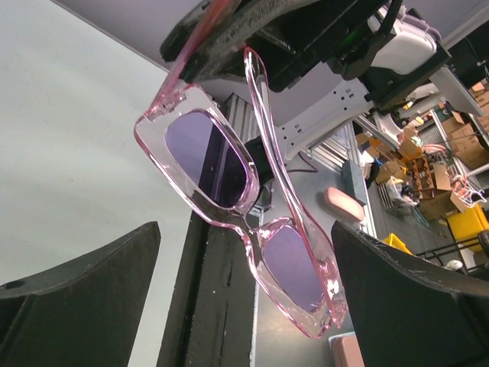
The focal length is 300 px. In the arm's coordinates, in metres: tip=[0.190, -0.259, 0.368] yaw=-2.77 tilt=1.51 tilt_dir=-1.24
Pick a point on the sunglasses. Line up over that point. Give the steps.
Sunglasses: at (236, 206)
Where the gripper would land: (243, 221)
Offset right in the image ≈ -0.006 m
Offset up in the image ≈ 0.004 m
Image right, in the arm's axes = (cos(yaw), sin(yaw)) = (cos(-2.77), sin(-2.77)) = (-0.932, -0.363)
Image up, in the arm's axes = (-sin(yaw), cos(yaw)) = (0.363, -0.932)
Move = offset right × image right + offset up × image up = -0.006 × (-0.932, -0.363) + 0.004 × (0.363, -0.932) = (0.007, -0.002) m
Target = tip + move = (0.190, -0.259) + (0.007, -0.002) = (0.197, -0.261) m
Distance to move = √(0.007² + (-0.002)²) = 0.007 m
Lined up already (within 0.02 m)? 0.007 < 0.02, so yes
